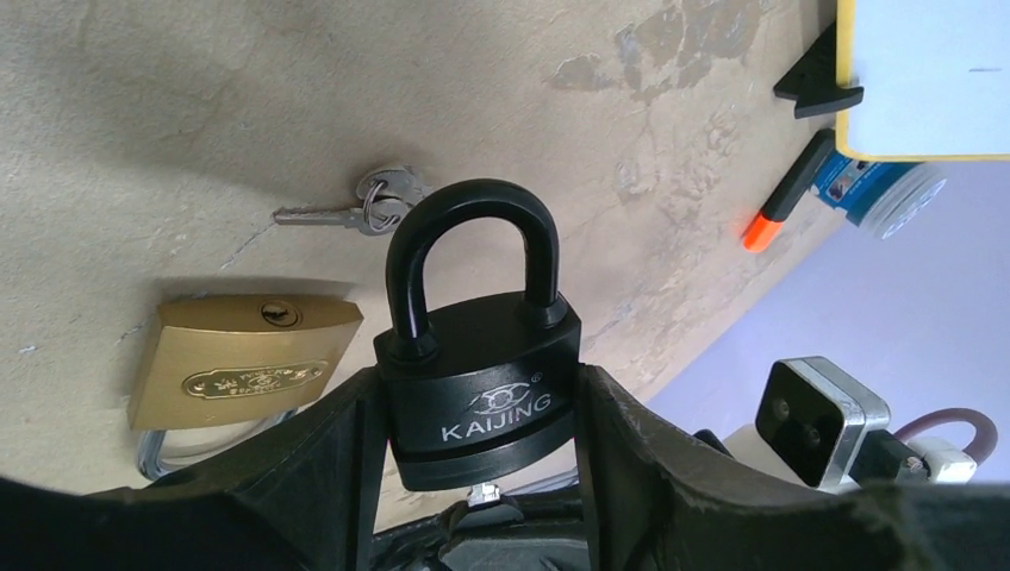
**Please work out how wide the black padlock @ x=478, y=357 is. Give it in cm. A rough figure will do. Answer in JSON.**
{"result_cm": 5}

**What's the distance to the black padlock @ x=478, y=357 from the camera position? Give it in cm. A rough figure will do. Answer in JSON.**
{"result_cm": 12}

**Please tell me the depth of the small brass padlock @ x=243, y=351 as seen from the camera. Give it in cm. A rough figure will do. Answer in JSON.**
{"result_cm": 16}

